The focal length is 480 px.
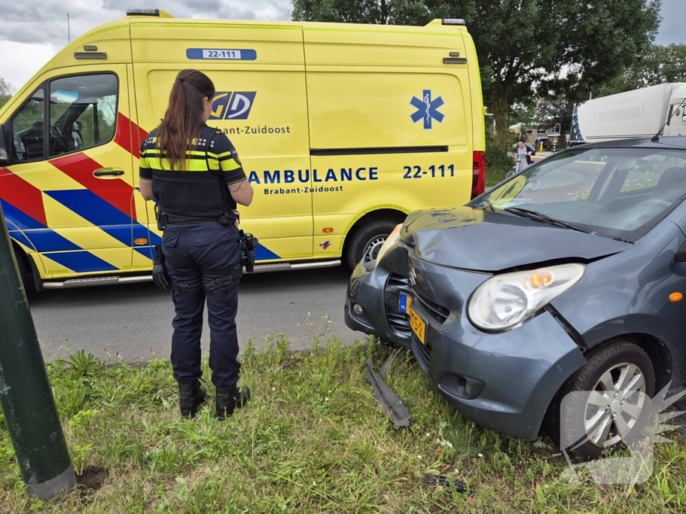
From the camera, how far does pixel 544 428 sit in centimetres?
233

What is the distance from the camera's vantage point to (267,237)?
15.9 feet

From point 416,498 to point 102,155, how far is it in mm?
3909

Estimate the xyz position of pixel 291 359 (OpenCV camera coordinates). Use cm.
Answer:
(-35, 71, 333)

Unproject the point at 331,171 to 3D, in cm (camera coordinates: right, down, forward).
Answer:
(-11, -86, 484)

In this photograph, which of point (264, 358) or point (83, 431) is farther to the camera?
point (264, 358)

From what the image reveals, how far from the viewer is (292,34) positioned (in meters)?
4.57

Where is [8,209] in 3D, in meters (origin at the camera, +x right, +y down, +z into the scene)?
(-2.97, -0.42, 4.30)

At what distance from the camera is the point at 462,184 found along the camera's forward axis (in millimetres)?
5231

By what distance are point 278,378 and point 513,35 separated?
13212mm

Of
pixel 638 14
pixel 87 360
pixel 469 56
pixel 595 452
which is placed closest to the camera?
pixel 595 452

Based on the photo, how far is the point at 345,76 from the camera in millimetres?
4731

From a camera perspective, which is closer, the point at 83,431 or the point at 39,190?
the point at 83,431

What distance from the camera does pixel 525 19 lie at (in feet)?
42.3

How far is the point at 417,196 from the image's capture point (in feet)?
16.9

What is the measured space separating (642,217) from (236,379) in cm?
229

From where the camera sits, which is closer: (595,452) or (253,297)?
(595,452)

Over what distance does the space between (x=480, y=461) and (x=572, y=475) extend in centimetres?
40

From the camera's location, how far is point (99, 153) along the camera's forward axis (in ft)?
14.3

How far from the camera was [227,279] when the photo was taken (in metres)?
2.51

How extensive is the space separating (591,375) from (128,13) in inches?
182

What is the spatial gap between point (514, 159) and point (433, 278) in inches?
636

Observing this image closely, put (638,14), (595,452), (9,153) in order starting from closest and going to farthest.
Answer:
(595,452), (9,153), (638,14)
